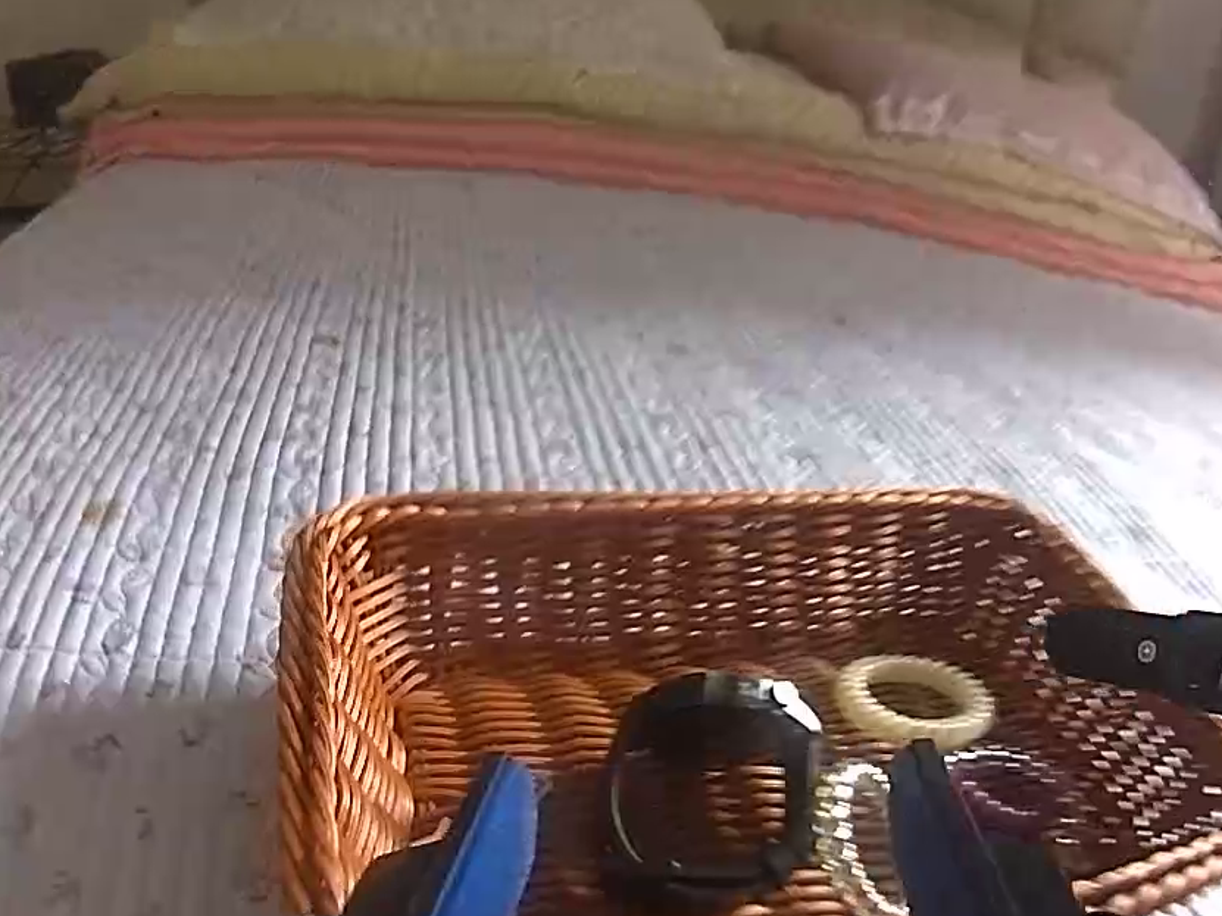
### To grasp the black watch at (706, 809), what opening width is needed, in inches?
2

